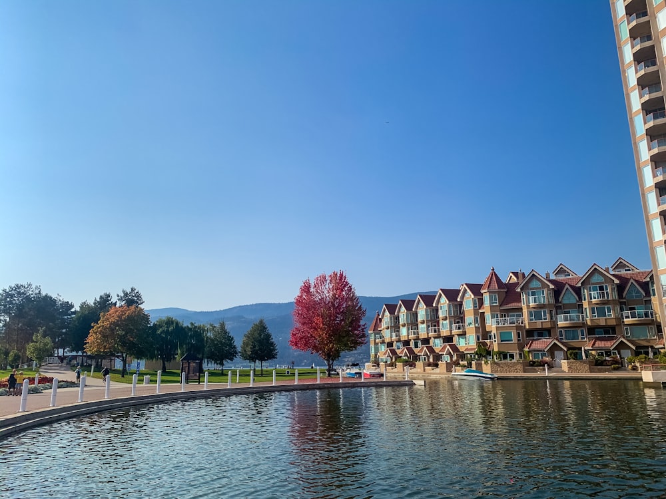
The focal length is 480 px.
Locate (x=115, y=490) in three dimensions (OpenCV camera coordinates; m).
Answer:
(-6.01, 6.67, 13.39)

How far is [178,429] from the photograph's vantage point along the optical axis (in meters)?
22.9

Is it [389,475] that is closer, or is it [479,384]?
[389,475]

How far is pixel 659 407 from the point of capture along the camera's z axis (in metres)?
27.8

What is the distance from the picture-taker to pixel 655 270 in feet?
171

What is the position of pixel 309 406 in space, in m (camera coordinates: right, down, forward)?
(-1.56, 10.39, 31.97)

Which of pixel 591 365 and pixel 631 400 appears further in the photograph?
pixel 591 365

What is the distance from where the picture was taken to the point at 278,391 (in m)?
43.7

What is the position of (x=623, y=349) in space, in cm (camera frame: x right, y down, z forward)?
(4106, 1416, 6844)

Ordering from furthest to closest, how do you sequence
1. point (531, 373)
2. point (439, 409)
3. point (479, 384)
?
point (531, 373)
point (479, 384)
point (439, 409)

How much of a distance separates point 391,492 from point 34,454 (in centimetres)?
1319

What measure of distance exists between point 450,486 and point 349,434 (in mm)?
8453

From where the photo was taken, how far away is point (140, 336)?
67062mm

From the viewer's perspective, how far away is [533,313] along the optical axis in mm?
77562

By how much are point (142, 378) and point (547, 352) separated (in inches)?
2263

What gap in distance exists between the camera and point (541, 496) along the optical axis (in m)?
12.5

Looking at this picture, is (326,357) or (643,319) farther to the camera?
(643,319)

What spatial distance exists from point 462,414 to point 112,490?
19.3m

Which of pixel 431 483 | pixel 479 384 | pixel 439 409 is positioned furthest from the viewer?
pixel 479 384

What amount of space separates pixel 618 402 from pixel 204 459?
26.6 m

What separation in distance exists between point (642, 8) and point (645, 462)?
60.3 m

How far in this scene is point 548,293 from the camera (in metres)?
77.6

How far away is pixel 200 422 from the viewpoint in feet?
81.7
